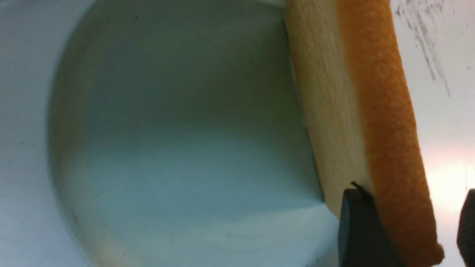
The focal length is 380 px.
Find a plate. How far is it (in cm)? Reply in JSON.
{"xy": [167, 133], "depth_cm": 15.7}
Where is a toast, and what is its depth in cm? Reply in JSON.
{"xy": [355, 92], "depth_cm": 10.6}
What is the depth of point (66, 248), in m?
0.137
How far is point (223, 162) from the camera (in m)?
0.167
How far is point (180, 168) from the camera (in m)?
0.156
